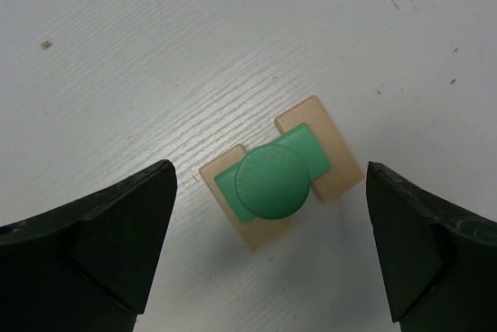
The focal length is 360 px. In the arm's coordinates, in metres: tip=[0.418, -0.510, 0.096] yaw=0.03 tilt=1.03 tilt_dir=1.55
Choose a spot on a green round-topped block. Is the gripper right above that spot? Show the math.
Green round-topped block: pixel (272, 176)
Where the gripper would land: (267, 172)
Error right in the image ≈ 0.003 m
Error up in the image ≈ -0.002 m
Image right, in the arm's axes = (cos(yaw), sin(yaw)) = (cos(0.03), sin(0.03)) = (1.000, 0.030)
Image up, in the arm's axes = (-sin(yaw), cos(yaw)) = (-0.030, 1.000)
Move = error right · image right + error up · image up = 0.003 · (1.000, 0.030) + (-0.002) · (-0.030, 1.000) = (0.003, -0.002) m
Goal = tip + move = (0.418, -0.510) + (0.003, -0.002) = (0.421, -0.512) m
Length of the move = √(0.003² + (-0.002)²) = 0.004 m
Lined up (within 0.02 m)? 0.004 < 0.02, so yes
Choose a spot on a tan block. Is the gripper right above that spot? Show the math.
Tan block: pixel (344, 174)
Where the gripper would land: (267, 172)
Error right in the image ≈ 0.047 m
Error up in the image ≈ 0.000 m
Image right, in the arm's axes = (cos(yaw), sin(yaw)) = (cos(0.03), sin(0.03)) = (1.000, 0.030)
Image up, in the arm's axes = (-sin(yaw), cos(yaw)) = (-0.030, 1.000)
Move = error right · image right + error up · image up = 0.047 · (1.000, 0.030) + 0.000 · (-0.030, 1.000) = (0.047, 0.001) m
Goal = tip + move = (0.418, -0.510) + (0.047, 0.001) = (0.465, -0.509) m
Length of the move = √(0.047² + 0.001²) = 0.047 m
Lined up (within 0.02 m)? 0.047 ≥ 0.02, so no
